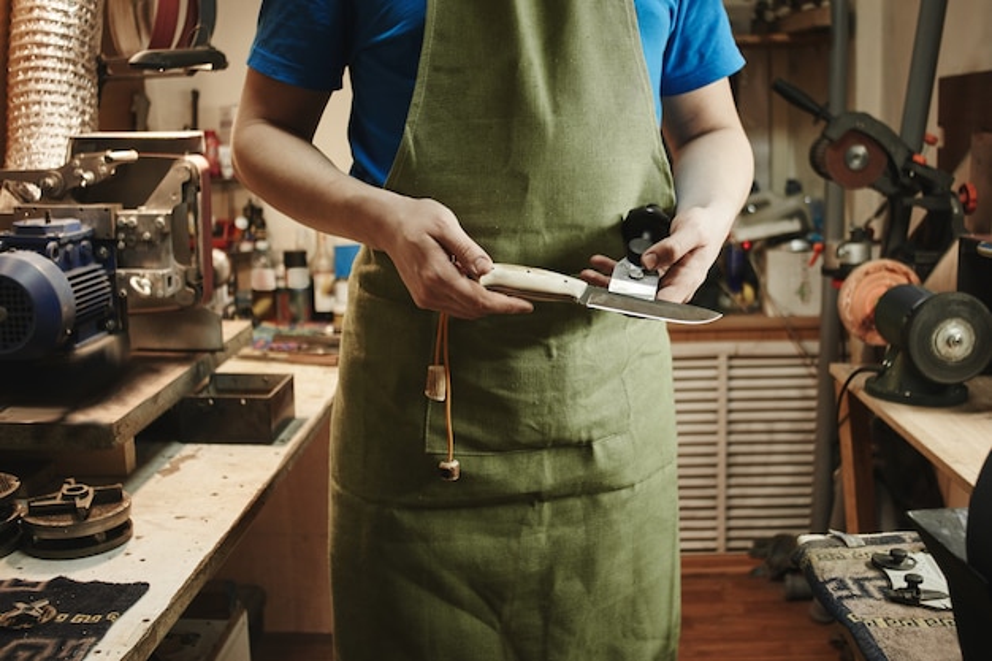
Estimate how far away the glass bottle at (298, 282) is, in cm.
351.8
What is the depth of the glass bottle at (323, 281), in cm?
351.8
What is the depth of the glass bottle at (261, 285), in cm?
354.4
